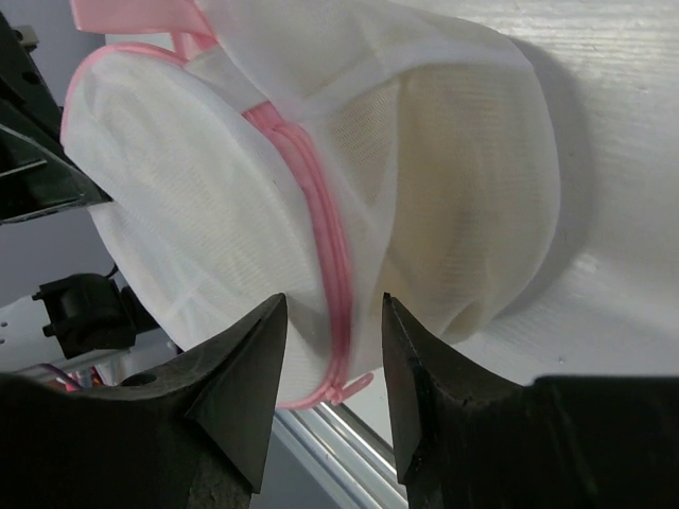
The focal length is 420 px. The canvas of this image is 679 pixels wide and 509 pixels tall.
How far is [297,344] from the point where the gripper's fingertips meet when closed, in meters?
0.020

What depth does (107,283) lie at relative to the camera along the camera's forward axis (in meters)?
0.485

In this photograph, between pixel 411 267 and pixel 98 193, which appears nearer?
pixel 411 267

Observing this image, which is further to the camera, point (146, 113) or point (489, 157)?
point (489, 157)

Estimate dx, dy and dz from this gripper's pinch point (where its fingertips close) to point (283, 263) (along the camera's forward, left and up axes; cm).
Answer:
(-0.9, 1.6, 1.5)

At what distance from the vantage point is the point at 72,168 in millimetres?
186

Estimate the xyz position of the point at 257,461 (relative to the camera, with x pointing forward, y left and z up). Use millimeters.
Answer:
(106, 23, -54)

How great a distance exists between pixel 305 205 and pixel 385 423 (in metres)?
0.232

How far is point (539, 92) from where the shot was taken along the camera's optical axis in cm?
17.3

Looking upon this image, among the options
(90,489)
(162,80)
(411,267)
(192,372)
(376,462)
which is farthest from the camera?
(376,462)

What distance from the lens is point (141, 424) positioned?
1.93 inches

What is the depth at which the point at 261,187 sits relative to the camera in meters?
0.131

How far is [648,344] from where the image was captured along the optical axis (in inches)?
6.95

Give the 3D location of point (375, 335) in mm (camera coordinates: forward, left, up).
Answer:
(160, -10, -32)

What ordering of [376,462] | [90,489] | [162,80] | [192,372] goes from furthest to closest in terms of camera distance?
[376,462], [162,80], [192,372], [90,489]

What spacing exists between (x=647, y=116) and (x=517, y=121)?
1.94 inches

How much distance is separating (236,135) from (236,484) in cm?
9.7

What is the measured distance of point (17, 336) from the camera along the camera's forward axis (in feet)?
1.358

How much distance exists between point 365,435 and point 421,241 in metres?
0.221

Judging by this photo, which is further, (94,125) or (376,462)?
(376,462)

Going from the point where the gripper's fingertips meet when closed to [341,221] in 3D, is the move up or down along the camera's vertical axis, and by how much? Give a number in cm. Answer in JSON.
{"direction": "up", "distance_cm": 2.9}

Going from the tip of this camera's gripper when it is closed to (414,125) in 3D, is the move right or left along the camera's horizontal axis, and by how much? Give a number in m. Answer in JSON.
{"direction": "right", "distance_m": 0.031}

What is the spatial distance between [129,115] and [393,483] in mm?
302

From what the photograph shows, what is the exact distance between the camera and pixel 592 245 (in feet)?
0.609

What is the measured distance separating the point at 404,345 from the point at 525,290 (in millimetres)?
139

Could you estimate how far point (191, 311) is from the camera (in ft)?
0.635

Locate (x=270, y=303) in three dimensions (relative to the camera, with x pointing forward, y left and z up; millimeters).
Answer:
(132, 25, -16)
